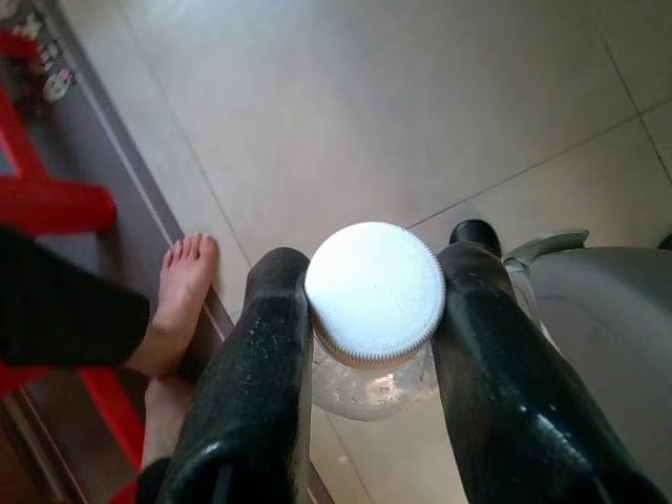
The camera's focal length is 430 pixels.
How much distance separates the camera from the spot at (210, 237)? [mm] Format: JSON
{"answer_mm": 703}
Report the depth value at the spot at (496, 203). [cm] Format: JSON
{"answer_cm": 60.1}
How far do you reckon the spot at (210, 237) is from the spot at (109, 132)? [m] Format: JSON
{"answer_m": 0.253}
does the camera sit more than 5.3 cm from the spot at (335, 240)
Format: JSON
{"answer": true}
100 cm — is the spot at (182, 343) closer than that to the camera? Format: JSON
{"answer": true}
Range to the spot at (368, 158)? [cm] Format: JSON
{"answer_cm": 64.2}
